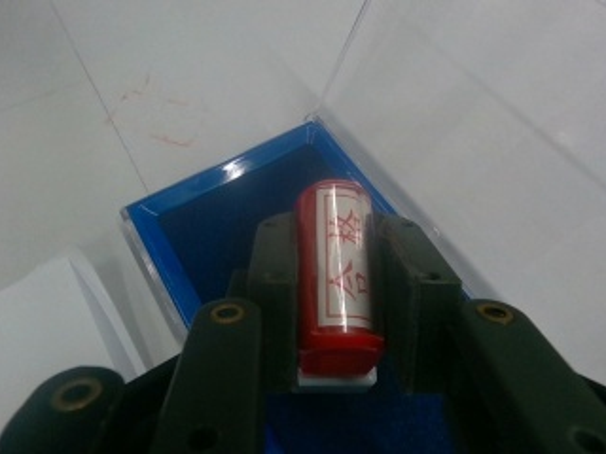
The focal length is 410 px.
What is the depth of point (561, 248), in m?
0.162
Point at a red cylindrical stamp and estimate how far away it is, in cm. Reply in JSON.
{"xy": [339, 339], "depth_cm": 8.2}
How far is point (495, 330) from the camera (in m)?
0.066
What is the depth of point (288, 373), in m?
0.079
